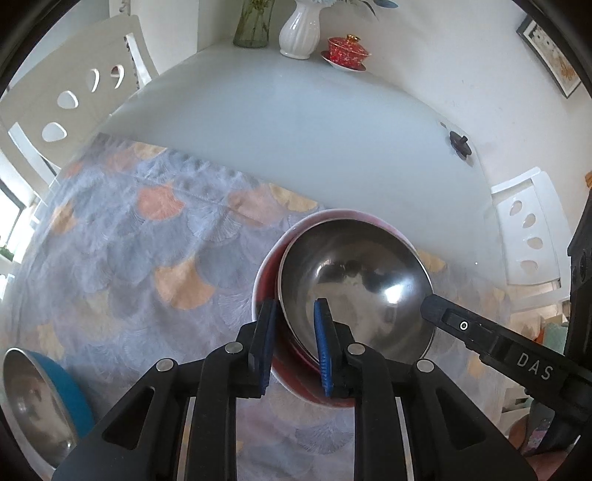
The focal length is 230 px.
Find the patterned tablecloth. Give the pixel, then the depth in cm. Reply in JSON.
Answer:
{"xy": [147, 241], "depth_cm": 18.0}

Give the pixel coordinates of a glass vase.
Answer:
[254, 22]

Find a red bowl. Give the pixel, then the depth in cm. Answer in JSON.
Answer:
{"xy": [269, 266], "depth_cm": 13.5}

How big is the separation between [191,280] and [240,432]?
13.7 cm

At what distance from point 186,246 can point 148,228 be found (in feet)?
0.15

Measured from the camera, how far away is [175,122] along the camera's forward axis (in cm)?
24.5

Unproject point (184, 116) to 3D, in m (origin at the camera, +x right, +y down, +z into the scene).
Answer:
(-0.153, -0.183, 0.253)

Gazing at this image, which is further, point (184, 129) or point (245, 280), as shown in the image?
point (184, 129)

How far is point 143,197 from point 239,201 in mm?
104

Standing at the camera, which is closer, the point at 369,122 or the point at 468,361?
the point at 468,361

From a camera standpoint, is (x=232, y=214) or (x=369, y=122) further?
(x=369, y=122)

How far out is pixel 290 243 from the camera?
14.2 centimetres

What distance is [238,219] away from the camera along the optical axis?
210 mm

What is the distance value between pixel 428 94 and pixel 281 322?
689 mm

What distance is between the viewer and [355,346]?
7.9 centimetres

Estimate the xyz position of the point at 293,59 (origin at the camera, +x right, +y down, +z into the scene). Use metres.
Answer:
(-0.001, -0.431, 0.390)

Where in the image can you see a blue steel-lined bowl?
[33,403]

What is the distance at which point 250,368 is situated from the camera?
72 millimetres

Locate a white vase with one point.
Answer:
(298, 29)

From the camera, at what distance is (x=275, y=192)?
9.06 inches

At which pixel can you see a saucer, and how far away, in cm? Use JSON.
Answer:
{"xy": [343, 66], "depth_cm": 38.7}

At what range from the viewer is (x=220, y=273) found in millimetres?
187

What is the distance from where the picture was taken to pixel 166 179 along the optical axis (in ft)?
0.68
